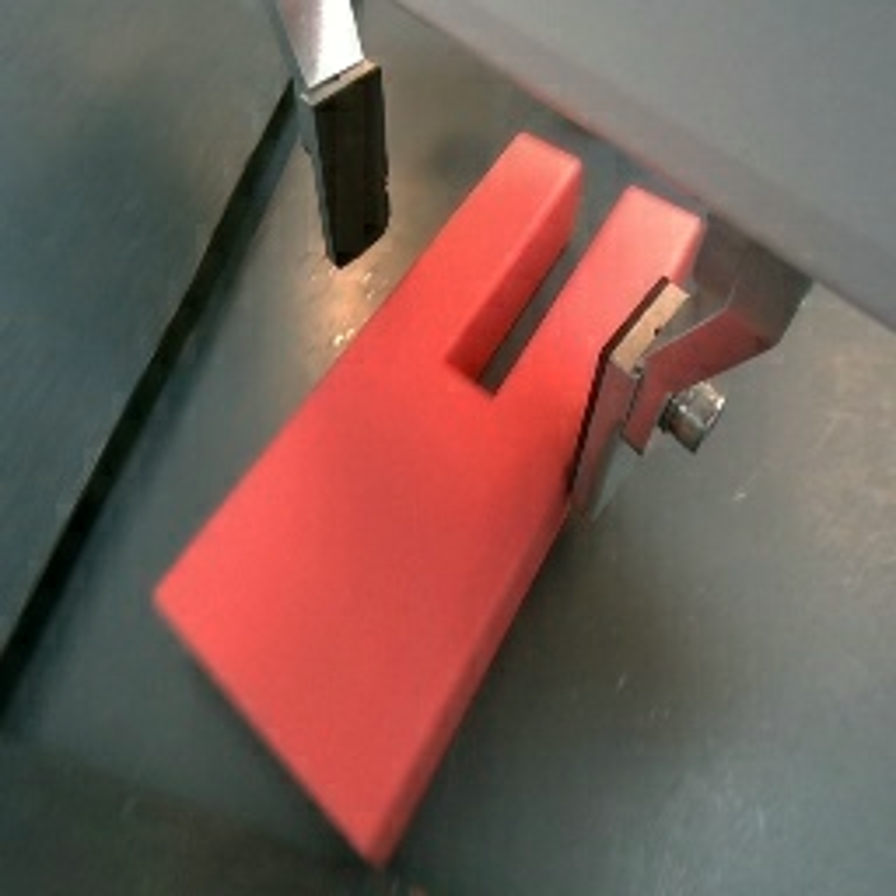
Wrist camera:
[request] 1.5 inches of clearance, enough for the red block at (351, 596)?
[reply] No.
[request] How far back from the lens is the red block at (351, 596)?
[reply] Approx. 11.5 centimeters.
